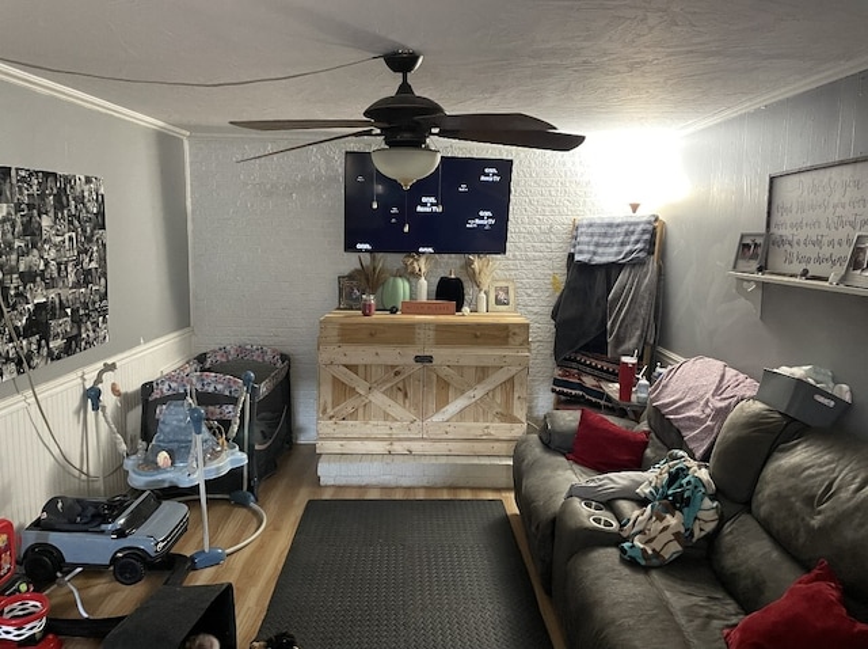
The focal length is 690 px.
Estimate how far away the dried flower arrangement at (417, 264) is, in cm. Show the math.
Opposite edges: (401, 262), (430, 262)
Actual span ≈ 21.4 cm
Span in pixels = 430 − 401 = 29 px
Distance from the camera = focal length × actual span / span in pixels = 690 × 21.4 / 29 = 509.2 cm
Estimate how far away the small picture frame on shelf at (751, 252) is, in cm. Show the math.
Opposite edges: (749, 232), (749, 273)
Actual span ≈ 20.3 cm
Span in pixels = 273 − 232 = 41 px
Distance from the camera = focal length × actual span / span in pixels = 690 × 20.3 / 41 = 341.6 cm
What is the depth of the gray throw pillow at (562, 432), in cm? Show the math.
Opposite edges: (564, 409), (564, 455)
Actual span ≈ 26.7 cm
Span in pixels = 455 − 409 = 46 px
Distance from the camera = focal length × actual span / span in pixels = 690 × 26.7 / 46 = 400.5 cm
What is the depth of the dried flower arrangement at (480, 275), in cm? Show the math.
Opposite edges: (480, 254), (480, 291)
Actual span ≈ 27.4 cm
Span in pixels = 291 − 254 = 37 px
Distance from the camera = focal length × actual span / span in pixels = 690 × 27.4 / 37 = 511.0 cm
